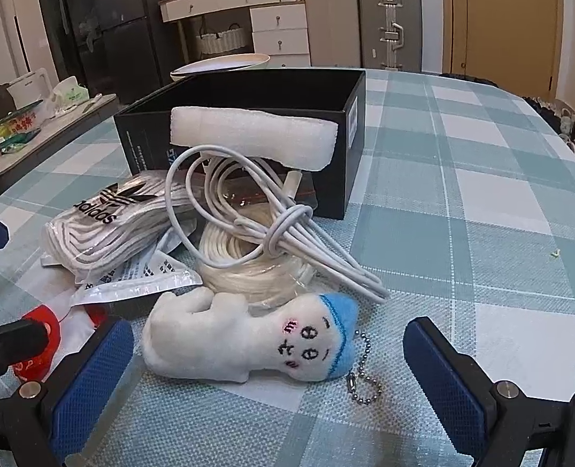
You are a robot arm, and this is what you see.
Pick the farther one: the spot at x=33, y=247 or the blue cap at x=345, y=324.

spot at x=33, y=247

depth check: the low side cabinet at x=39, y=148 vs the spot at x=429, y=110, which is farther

low side cabinet at x=39, y=148

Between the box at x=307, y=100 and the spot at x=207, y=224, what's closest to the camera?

spot at x=207, y=224

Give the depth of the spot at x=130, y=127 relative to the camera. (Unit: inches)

9

